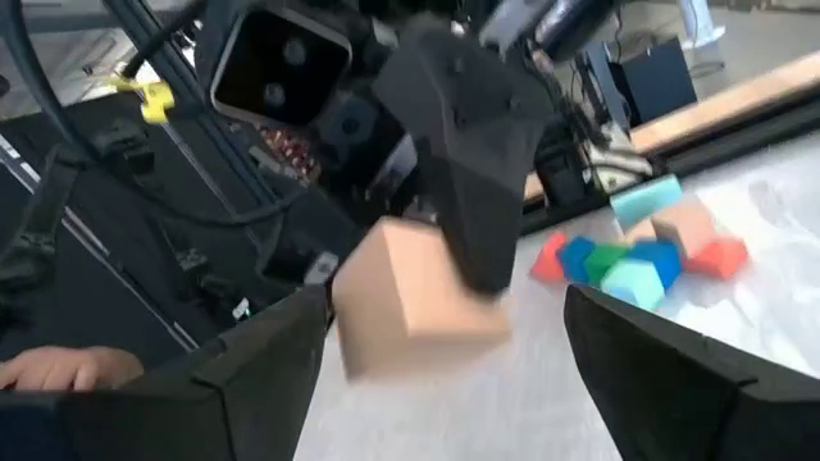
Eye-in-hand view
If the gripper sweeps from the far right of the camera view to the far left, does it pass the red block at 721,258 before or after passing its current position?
Before.
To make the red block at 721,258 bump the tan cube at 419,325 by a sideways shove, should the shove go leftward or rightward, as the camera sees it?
Leftward.
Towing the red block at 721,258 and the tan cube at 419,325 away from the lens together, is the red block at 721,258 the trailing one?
No.
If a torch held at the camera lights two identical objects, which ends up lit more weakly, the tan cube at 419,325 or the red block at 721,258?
The red block.
